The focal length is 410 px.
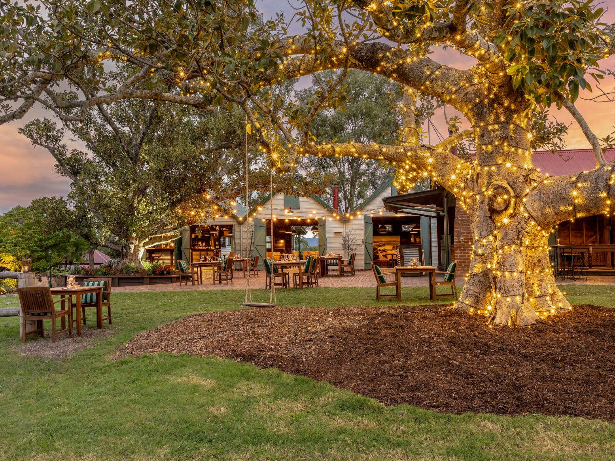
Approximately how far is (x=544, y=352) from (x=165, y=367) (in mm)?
3945

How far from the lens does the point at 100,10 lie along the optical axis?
492 centimetres

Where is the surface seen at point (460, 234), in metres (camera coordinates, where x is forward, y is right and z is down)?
(13.33, 5.01, 0.14)

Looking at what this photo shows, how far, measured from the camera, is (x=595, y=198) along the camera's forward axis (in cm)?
430

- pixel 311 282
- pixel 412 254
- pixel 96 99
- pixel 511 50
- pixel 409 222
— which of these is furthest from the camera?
pixel 409 222

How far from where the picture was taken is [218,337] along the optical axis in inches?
220

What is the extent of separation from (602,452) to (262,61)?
12.9 ft

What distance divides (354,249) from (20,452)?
18734mm

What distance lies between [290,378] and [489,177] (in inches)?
149

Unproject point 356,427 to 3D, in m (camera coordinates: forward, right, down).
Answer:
(2.94, 0.35, 1.41)

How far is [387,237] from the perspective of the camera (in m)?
24.2

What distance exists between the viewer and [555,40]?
3.24 meters

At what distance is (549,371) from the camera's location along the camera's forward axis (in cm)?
362

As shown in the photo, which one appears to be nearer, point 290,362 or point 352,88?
point 290,362

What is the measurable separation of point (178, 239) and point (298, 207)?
6.42m

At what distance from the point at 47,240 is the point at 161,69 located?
41.3 feet

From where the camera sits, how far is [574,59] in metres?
3.31

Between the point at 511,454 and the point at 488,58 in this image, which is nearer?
the point at 511,454

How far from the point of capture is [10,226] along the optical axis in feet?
50.3

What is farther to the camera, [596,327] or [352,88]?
[352,88]

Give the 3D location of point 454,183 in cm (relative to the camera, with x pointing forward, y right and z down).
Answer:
(632, 228, -73)

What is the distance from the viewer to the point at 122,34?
558 cm

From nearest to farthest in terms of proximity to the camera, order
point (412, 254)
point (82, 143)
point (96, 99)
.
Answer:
point (96, 99) < point (82, 143) < point (412, 254)
